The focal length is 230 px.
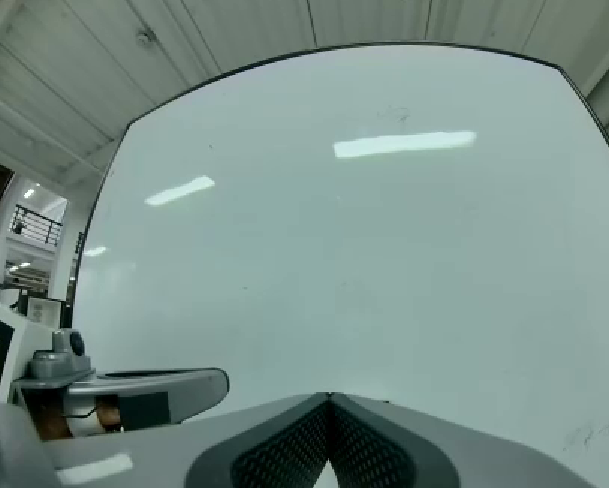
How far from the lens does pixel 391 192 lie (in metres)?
0.265

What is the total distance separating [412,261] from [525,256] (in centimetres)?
14.0

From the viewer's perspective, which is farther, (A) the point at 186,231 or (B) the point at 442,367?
(A) the point at 186,231

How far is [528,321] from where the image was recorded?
6.50 inches

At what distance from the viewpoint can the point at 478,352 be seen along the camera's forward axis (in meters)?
0.175

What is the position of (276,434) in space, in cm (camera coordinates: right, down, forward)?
(-1.2, 6.4, 6.1)

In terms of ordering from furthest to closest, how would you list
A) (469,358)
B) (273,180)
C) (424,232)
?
(273,180), (424,232), (469,358)

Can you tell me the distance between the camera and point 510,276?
0.188 m

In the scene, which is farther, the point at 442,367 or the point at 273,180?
the point at 273,180

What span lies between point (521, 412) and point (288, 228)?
35.7cm

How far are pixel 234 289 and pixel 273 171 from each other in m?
0.173

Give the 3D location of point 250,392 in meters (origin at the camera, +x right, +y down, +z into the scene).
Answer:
(-0.071, 0.176, 0.235)

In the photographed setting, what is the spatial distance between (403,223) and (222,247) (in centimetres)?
23.7

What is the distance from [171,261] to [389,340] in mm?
330

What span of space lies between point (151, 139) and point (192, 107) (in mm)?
114

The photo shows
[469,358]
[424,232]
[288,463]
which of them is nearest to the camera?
[288,463]

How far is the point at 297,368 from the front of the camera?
22.9cm

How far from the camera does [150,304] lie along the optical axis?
321mm

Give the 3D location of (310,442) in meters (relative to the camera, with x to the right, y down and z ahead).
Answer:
(0.000, 0.085, 0.075)

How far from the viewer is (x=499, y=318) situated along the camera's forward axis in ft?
0.586

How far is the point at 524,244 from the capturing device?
0.194 m

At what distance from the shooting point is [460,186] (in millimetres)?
241

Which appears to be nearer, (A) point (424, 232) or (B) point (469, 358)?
(B) point (469, 358)
